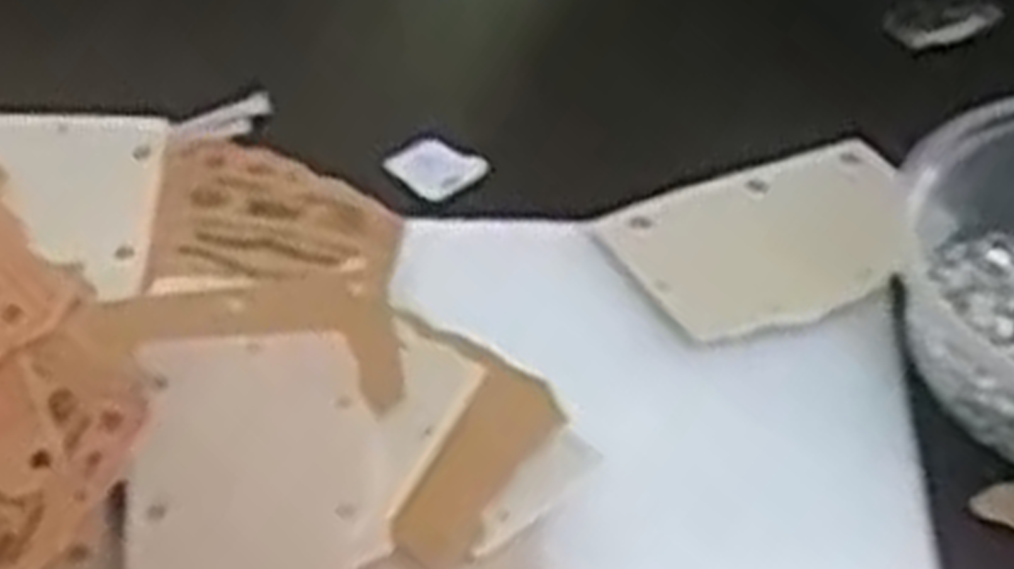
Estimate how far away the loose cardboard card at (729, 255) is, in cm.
47.7
